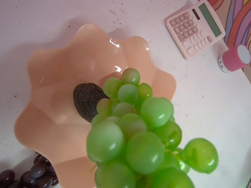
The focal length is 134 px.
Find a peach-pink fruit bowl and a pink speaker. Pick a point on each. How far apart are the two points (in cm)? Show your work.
Peach-pink fruit bowl: pixel (58, 128), depth ≈ 21.4 cm
Pink speaker: pixel (235, 58), depth ≈ 37.4 cm
Difference in the image plane ≈ 43.4 cm
Depth difference = 37.4 − 21.4 = 16.0 cm
Total distance = √(difference in the image plane² + depth difference²) = √(43.4² + 16.0²) = 46.3 cm
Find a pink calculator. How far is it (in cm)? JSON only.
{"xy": [195, 29], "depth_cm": 38.7}
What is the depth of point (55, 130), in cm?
20.9
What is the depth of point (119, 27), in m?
0.32
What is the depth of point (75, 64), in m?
0.25
